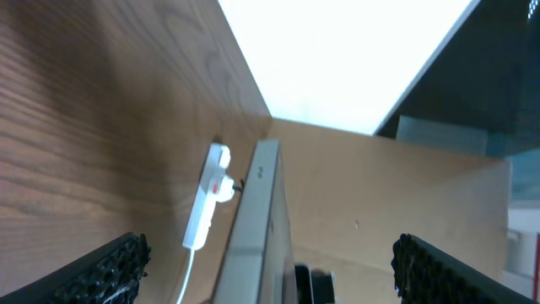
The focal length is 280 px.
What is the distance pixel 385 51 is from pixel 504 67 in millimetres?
374

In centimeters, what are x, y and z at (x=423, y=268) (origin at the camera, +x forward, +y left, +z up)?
(8.3, -4.6, -3.5)

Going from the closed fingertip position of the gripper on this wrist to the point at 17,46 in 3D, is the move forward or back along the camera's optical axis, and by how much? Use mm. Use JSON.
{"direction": "forward", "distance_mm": 97}

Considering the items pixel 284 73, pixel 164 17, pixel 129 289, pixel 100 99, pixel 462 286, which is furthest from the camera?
pixel 284 73

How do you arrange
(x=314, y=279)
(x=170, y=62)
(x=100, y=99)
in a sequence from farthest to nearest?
1. (x=170, y=62)
2. (x=100, y=99)
3. (x=314, y=279)

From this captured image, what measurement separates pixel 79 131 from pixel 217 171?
11.44 inches

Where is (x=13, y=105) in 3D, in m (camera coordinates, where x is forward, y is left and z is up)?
(0.198, 0.188, 0.034)

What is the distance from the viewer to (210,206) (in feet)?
1.769

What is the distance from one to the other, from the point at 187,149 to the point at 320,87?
36.7 cm

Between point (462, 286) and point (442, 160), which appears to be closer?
point (462, 286)

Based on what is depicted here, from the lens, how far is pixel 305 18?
0.438 m

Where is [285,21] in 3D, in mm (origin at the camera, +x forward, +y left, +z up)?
(458, -22, 219)

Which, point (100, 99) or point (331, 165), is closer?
point (100, 99)

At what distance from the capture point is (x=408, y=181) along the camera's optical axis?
33.76 inches

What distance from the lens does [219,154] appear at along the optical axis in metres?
0.538

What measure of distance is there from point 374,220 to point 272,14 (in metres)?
0.676

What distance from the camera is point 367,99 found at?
2.179 feet

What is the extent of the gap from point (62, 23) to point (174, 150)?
0.226 m

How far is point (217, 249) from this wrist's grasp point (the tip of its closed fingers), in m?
0.668

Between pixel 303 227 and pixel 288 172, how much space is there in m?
0.186

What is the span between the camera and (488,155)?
0.834 meters

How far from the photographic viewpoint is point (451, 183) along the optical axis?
0.832 meters

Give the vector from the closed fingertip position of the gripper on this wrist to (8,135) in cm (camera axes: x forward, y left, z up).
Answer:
(10.3, 19.2, 4.6)

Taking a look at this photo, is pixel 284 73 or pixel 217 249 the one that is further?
pixel 217 249

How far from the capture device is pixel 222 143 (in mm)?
603

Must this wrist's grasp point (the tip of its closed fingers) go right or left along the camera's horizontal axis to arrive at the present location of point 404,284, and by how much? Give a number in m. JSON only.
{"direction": "right", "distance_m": 0.047}

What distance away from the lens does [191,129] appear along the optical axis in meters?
0.457
